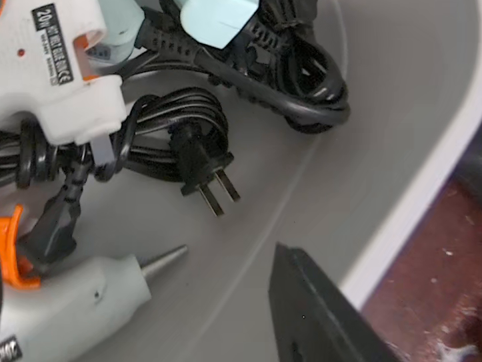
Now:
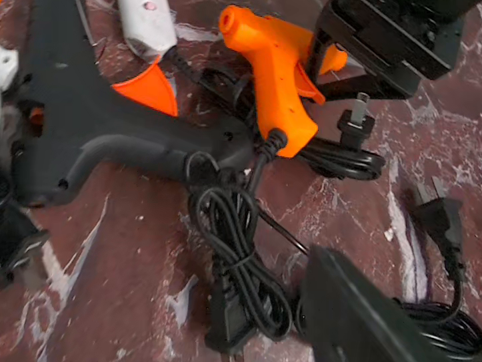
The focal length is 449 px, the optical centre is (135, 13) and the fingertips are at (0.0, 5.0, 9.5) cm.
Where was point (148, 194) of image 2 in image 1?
[467, 237]
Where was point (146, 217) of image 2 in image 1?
[455, 256]
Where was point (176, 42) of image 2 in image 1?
out of view
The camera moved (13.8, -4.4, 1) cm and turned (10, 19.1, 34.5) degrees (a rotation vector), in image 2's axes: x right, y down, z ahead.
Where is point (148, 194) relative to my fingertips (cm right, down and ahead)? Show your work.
Match in image 1: (467, 237)
Lens distortion: small
Without the rotation = (467, 237) rotated by (-10, -19.1, -34.5) degrees = (369, 118)
Disparity in x = 369 - 148 = 221 px
Pixels from centre = 369 - 135 = 234 px
Depth = (focal length * move right - pixels from centre * move ahead) / disparity = (449 * 13.8 - 234 * 1) / 221 = (6196.2 - 234) / 221 = 5962.2 / 221 = 27.0 cm
Right of the camera: about 0.8 cm
Down from the camera: about 10.2 cm
Offset = (right, down, depth) - fingertips = (0.8, 10.2, 27.0) - (0.0, 5.0, 9.5) = (0.8, 5.2, 17.5) cm
Between the fingers? no
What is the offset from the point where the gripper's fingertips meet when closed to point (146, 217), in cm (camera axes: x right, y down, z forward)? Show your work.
Match in image 1: (455, 256)
Lens distortion: small
Without the rotation = (455, 256) rotated by (-10, -19.1, -34.5) degrees = (373, 138)
Disparity in x = 373 - 146 = 227 px
Pixels from centre = 373 - 135 = 238 px
Depth = (focal length * move right - pixels from centre * move ahead) / disparity = (449 * 13.8 - 238 * 1) / 227 = (6196.2 - 238) / 227 = 5958.2 / 227 = 26.2 cm
Right of the camera: about 0.6 cm
Down from the camera: about 11.2 cm
Offset = (right, down, depth) - fingertips = (0.6, 11.2, 26.2) - (0.0, 5.0, 9.5) = (0.6, 6.2, 16.7) cm
Between the fingers? no
